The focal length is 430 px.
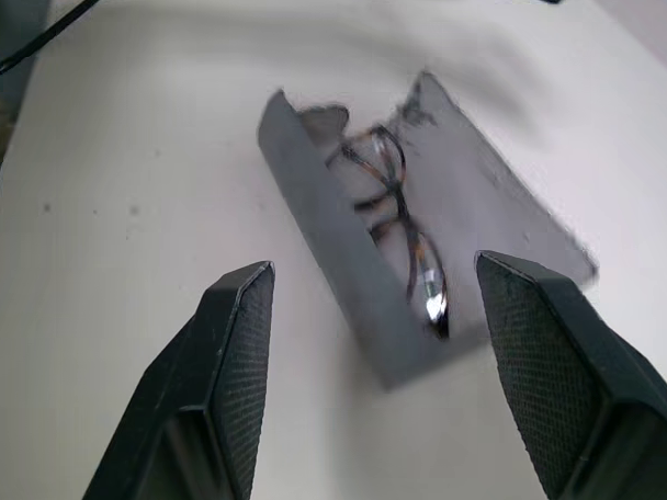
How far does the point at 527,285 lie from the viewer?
7.7 cm

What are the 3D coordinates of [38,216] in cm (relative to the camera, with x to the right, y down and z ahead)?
(-12.9, -1.5, 18.7)

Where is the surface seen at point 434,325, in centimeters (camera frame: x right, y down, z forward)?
(4.0, 2.9, 16.8)

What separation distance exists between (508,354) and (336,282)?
4.42 inches

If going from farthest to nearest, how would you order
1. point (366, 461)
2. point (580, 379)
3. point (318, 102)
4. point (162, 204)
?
1. point (318, 102)
2. point (162, 204)
3. point (366, 461)
4. point (580, 379)

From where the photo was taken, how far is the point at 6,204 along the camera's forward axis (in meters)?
0.19

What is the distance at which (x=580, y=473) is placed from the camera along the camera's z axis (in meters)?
0.06

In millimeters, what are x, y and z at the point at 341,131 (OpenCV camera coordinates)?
(5, -71, 257)

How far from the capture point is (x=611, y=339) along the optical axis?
0.208 ft

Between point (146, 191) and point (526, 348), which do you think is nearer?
point (526, 348)

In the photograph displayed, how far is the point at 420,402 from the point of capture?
0.569 ft

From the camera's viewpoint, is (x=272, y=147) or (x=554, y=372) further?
(x=272, y=147)

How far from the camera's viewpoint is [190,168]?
22.2cm

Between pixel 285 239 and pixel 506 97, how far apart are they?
0.770 feet

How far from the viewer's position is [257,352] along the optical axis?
8.1 centimetres

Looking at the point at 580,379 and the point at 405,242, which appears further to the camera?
the point at 405,242

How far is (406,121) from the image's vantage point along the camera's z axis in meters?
0.25

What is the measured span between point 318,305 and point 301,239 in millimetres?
37

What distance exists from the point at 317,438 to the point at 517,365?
0.328 ft

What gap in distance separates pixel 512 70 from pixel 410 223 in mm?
246

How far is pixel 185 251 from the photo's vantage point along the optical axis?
0.19m

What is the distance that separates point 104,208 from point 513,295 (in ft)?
0.60

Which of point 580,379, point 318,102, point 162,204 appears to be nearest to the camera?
point 580,379
